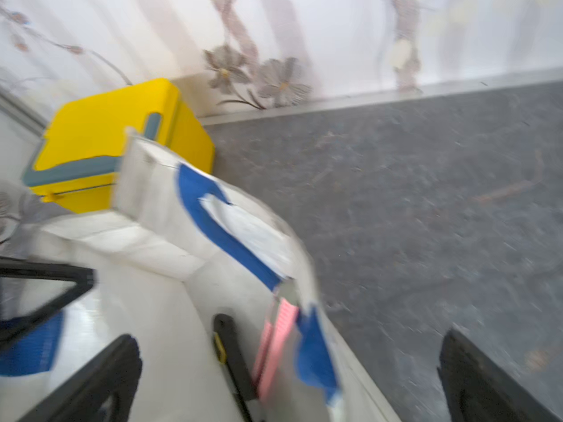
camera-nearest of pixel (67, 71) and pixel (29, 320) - Pixel (29, 320).
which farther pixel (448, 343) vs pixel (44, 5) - Pixel (44, 5).
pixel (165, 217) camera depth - 28.6 cm.
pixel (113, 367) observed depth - 9.0 cm.
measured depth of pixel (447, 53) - 45.2 cm.
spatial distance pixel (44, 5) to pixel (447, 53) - 65.3 cm.
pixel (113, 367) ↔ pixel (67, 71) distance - 68.5 cm.
